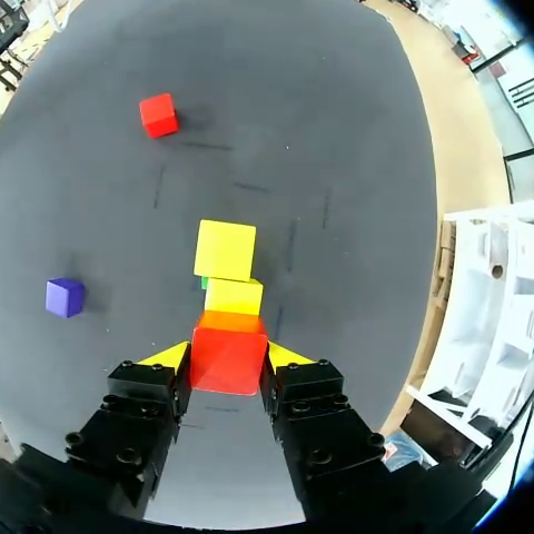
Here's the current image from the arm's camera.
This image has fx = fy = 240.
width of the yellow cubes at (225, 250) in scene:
3.0 cm.
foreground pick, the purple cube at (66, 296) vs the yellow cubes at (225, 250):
The yellow cubes.
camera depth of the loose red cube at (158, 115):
17.5 cm.
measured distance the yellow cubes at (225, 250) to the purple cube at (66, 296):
16.3 cm.
